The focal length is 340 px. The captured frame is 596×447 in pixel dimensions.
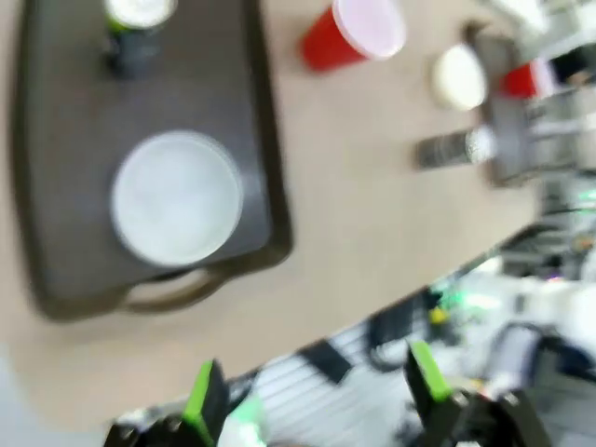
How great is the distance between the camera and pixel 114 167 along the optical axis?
296 millimetres

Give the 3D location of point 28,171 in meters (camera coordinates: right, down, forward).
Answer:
(-0.259, -0.055, 0.248)

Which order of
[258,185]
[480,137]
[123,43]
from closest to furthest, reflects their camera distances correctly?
1. [123,43]
2. [258,185]
3. [480,137]

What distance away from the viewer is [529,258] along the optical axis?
2.080 metres

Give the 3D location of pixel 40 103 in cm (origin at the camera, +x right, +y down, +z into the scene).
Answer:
(-25.6, -12.5, 25.0)

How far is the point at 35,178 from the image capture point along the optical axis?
253 mm

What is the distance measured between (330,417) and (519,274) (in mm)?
2768

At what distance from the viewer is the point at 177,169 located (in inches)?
12.85

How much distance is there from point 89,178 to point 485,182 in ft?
2.314

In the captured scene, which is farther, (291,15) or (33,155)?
(291,15)

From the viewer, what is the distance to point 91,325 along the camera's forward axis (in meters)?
0.287

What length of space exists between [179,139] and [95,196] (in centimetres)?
10.3

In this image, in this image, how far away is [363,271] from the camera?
0.467 m

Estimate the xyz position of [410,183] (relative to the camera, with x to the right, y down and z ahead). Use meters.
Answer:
(0.178, -0.071, 0.511)

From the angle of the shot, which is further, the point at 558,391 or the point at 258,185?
the point at 558,391

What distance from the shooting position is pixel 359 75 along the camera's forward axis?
0.451m

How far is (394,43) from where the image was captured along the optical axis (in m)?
0.341

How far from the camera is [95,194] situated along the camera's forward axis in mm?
287

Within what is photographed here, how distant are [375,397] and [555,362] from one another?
8.300 ft

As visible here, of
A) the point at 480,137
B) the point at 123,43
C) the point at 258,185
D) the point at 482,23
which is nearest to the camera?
the point at 123,43

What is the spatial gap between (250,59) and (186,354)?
0.345 metres

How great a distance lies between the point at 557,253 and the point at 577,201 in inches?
16.98

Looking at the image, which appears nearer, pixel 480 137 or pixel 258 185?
pixel 258 185
